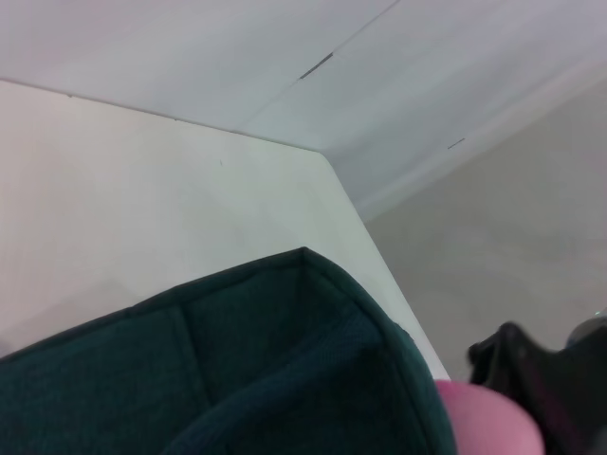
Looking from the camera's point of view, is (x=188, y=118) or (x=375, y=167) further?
(x=375, y=167)

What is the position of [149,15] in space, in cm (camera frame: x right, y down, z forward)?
(-10.5, -15.3, 41.5)

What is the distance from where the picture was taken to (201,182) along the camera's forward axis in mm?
559

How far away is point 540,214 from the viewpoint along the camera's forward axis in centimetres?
158.4

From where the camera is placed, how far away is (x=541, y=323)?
161.1cm

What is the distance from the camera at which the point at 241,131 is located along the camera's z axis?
2.212 feet

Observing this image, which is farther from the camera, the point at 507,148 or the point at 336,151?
the point at 507,148

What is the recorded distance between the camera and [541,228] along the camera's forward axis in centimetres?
158.6

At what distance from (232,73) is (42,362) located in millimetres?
331

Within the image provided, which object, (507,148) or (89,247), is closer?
(89,247)

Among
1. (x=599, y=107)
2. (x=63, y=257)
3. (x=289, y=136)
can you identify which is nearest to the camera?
(x=63, y=257)

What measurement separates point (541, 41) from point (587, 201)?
769 millimetres

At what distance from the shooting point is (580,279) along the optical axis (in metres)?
1.56

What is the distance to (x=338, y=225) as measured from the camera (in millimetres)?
803

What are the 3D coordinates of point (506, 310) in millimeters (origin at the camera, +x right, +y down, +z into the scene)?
(589, 227, 1639)

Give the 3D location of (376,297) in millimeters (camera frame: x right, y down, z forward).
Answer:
(106, 91, 783)

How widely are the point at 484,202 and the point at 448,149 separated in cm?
36.7

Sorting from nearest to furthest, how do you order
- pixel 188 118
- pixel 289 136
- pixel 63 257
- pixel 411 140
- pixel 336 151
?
pixel 63 257 → pixel 188 118 → pixel 289 136 → pixel 336 151 → pixel 411 140

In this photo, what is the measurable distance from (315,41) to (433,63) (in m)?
0.27

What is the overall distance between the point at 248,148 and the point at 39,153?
308mm

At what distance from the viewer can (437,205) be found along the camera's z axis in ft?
5.51

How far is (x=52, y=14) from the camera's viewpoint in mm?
370

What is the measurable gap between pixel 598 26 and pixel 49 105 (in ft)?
3.02
